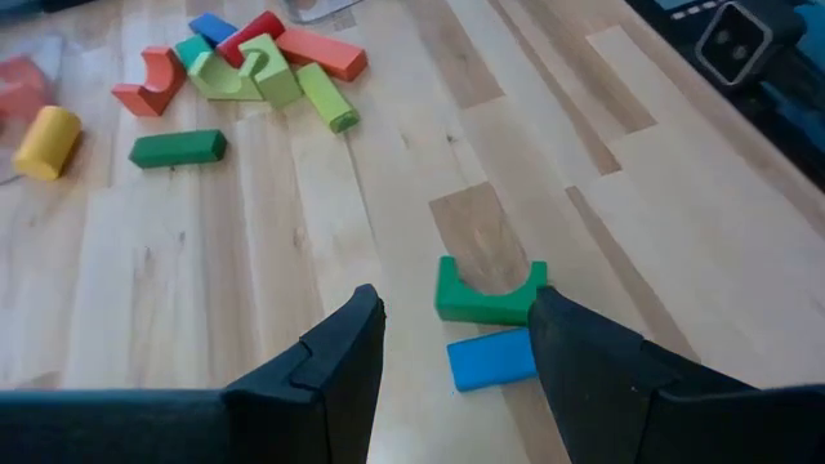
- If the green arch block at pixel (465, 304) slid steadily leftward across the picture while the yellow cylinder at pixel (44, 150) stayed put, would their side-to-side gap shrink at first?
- Yes.
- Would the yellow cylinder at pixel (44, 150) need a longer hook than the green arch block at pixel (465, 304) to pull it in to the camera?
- Yes.
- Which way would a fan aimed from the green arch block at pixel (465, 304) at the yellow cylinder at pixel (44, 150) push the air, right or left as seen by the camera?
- Left.
